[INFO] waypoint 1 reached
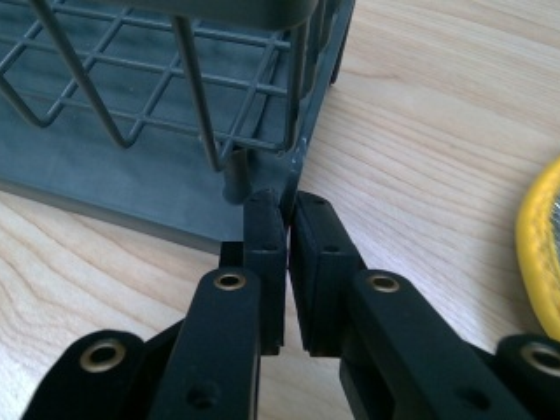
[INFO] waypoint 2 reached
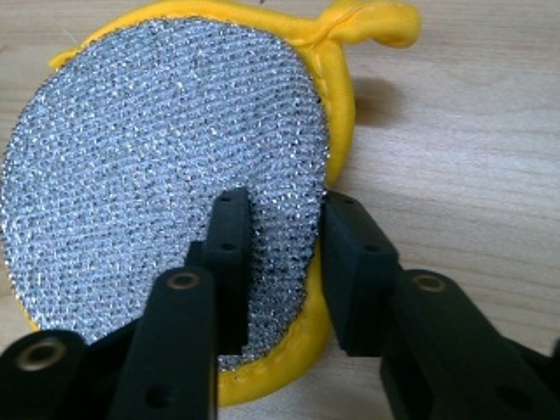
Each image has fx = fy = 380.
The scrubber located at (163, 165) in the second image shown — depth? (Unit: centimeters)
~9.2 cm.
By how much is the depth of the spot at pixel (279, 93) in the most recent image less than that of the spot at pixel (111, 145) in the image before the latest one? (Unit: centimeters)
5.0 cm.
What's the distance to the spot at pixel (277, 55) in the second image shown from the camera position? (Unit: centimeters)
~9.0 cm.
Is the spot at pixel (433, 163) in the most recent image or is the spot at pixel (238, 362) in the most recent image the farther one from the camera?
The spot at pixel (433, 163) in the most recent image.
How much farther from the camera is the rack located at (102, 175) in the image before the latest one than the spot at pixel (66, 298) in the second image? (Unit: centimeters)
3.8 cm.
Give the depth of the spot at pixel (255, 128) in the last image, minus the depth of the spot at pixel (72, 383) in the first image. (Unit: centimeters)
4.0 cm.
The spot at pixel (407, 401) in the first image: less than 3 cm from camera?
Nope.
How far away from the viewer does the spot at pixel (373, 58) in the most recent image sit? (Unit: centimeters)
~12.5 cm.
